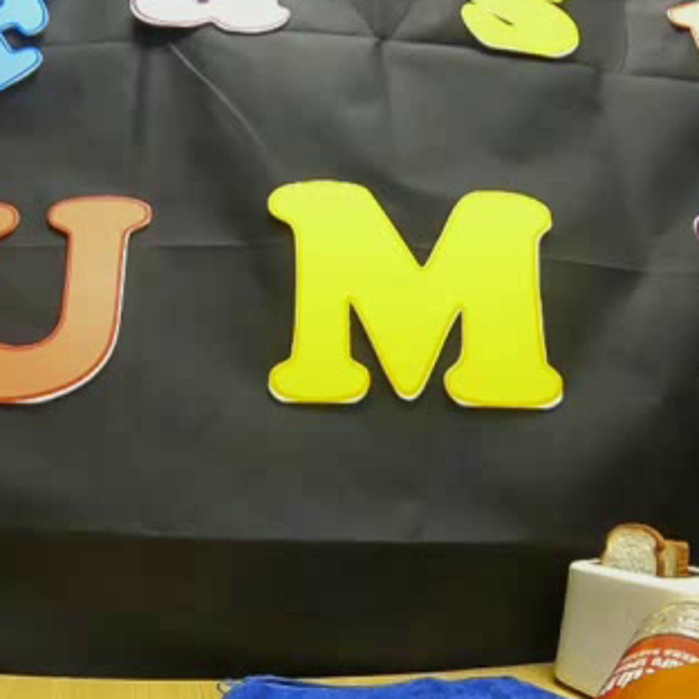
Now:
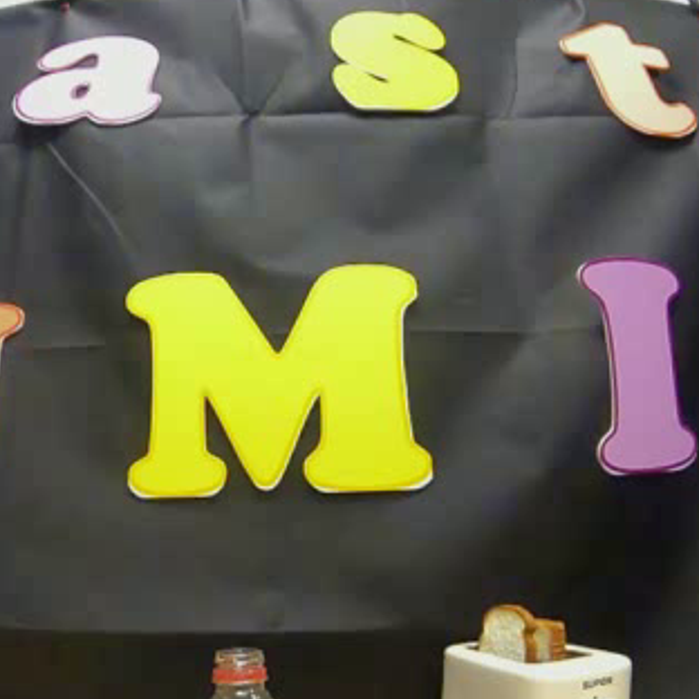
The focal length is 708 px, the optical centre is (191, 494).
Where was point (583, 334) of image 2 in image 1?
[693, 280]
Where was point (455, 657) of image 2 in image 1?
[583, 572]
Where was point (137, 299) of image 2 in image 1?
[279, 202]
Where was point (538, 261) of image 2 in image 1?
[652, 207]
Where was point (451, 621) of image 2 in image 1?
[574, 538]
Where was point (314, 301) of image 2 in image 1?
[456, 220]
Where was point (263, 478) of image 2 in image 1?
[405, 388]
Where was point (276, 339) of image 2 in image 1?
[420, 253]
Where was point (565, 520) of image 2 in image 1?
[673, 450]
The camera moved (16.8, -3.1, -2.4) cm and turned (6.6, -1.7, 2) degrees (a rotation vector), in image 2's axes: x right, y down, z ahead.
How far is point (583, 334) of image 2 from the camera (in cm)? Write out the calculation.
Match in image 1: (693, 280)
Lens distortion: too large to triangulate
Depth by eye ~ 70.4 cm
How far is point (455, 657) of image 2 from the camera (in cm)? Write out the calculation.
Match in image 1: (583, 572)
Lens distortion: too large to triangulate
Depth by eye ~ 64.3 cm
